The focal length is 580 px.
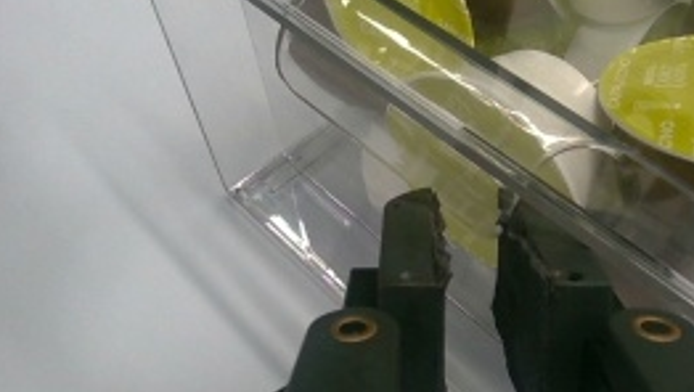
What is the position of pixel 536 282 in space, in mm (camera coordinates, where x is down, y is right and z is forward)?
(12, 26, 76)

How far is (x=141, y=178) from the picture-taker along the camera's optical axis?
225 mm

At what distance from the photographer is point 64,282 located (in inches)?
7.93

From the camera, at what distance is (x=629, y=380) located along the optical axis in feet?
0.201

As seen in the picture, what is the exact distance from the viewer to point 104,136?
0.784 feet

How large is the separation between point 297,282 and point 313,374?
132 millimetres

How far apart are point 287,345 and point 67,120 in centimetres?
13.6

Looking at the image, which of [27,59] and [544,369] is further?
[27,59]

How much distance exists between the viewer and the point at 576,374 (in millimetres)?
74

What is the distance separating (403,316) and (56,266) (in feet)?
0.544

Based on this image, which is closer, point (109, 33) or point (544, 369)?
point (544, 369)

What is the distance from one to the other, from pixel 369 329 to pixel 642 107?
0.060 m

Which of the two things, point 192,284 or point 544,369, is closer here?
point 544,369

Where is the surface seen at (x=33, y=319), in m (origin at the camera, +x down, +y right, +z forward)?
(0.039, -0.099, 0.194)

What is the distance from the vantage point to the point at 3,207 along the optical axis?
22.1 centimetres

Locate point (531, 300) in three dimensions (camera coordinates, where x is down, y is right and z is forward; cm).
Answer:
(1.5, 2.6, 7.9)

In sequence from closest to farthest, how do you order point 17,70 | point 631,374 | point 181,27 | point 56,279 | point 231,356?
point 631,374, point 181,27, point 231,356, point 56,279, point 17,70

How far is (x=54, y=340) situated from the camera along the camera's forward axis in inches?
7.46

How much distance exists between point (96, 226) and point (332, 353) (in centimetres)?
17.0

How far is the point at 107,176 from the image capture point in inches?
8.94

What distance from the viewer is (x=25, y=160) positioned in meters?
0.234

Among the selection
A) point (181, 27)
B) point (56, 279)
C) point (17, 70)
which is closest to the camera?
point (181, 27)
